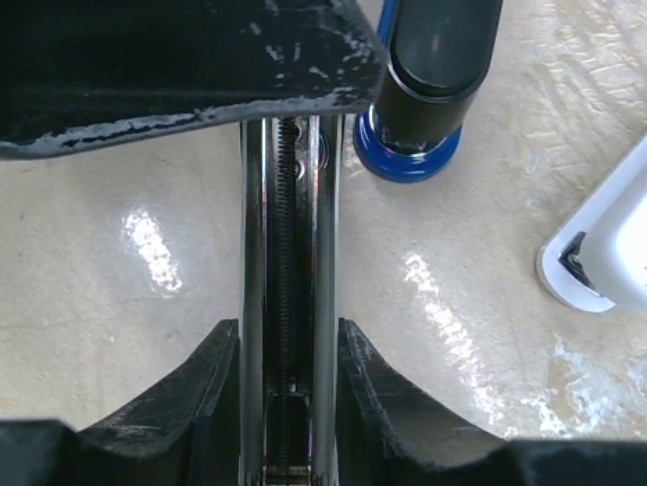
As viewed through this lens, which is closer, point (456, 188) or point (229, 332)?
point (229, 332)

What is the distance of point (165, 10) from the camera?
0.080 meters

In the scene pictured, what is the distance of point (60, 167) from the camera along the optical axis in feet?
0.664

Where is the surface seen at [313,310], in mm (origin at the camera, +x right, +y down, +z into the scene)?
(-3, 16, 130)

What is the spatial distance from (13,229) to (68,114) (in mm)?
149

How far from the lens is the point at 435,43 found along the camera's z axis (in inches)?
5.50

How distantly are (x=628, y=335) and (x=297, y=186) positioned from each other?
13.5cm

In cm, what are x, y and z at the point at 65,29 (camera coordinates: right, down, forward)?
(-3.5, -2.9, 7.4)

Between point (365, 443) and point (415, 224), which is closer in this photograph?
point (365, 443)

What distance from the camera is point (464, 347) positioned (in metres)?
0.192

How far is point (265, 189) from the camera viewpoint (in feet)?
0.419

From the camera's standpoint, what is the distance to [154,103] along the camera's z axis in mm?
85

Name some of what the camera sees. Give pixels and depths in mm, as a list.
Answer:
- rail (283, 272): 128 mm

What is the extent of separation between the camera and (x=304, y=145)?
12.9cm

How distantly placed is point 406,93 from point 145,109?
77mm

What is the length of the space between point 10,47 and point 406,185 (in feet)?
0.479

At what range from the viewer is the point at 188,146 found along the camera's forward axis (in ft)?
0.661

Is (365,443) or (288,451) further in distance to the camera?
(288,451)
